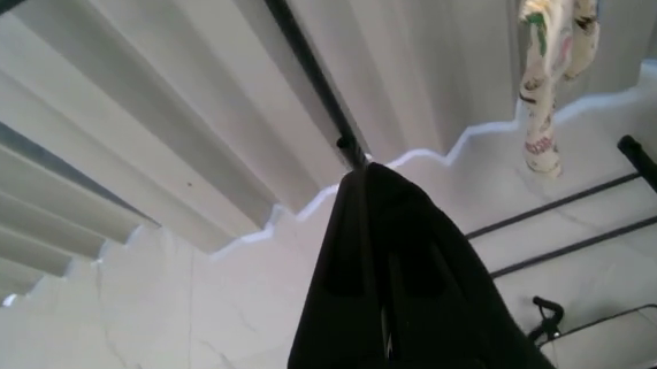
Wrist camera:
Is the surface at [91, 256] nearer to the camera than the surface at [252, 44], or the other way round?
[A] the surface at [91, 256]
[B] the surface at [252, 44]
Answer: B
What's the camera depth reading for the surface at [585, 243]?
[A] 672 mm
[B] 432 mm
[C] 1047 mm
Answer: C
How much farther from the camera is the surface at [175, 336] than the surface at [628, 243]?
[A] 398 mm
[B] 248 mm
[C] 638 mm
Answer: A
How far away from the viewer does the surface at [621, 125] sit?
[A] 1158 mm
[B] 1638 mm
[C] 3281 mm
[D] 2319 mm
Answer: A
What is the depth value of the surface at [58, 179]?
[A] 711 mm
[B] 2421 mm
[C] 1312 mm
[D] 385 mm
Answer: C
